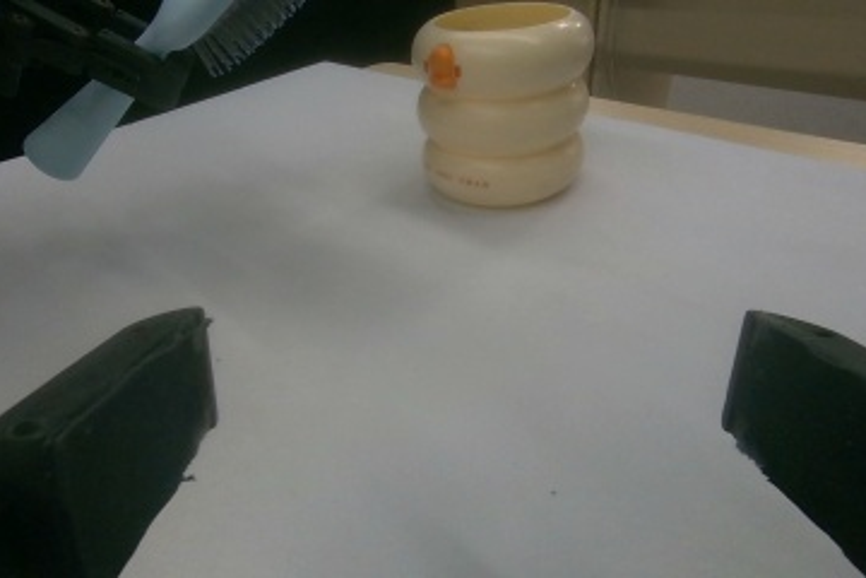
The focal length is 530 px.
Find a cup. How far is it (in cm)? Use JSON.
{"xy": [501, 102], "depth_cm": 28.2}
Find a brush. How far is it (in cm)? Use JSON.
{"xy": [107, 97], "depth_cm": 26.8}
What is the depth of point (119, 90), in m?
0.254
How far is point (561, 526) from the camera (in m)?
0.160
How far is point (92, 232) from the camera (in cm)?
34.4
